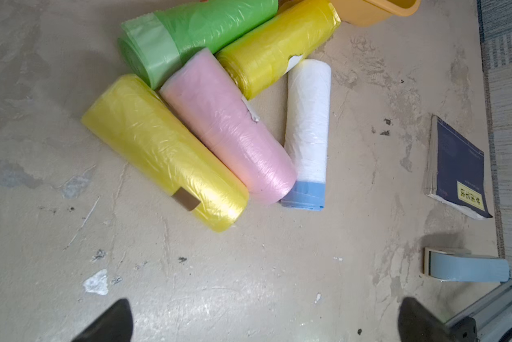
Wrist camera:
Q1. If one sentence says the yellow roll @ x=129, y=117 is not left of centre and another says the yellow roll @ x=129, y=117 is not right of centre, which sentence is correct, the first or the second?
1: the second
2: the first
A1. 1: the second

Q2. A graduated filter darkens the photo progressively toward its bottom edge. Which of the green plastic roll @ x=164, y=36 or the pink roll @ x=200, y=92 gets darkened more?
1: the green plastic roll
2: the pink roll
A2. 2: the pink roll

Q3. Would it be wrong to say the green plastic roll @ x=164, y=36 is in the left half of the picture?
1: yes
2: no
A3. 2: no

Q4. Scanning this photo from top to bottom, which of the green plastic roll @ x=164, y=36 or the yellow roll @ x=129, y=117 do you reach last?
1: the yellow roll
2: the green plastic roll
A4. 1: the yellow roll

